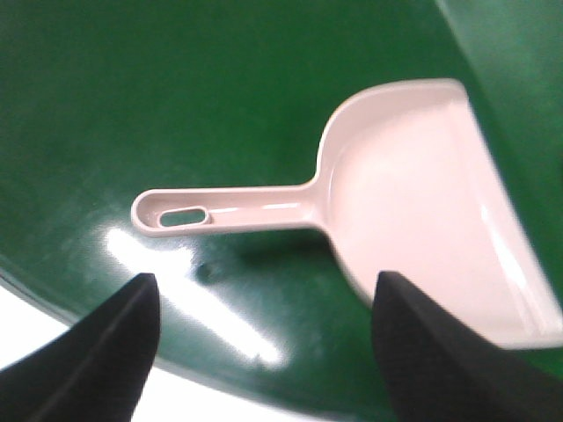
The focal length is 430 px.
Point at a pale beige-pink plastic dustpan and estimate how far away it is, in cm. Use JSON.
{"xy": [405, 195], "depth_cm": 37.1}
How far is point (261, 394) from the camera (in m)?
0.31
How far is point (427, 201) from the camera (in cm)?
36.9
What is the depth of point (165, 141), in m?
0.40
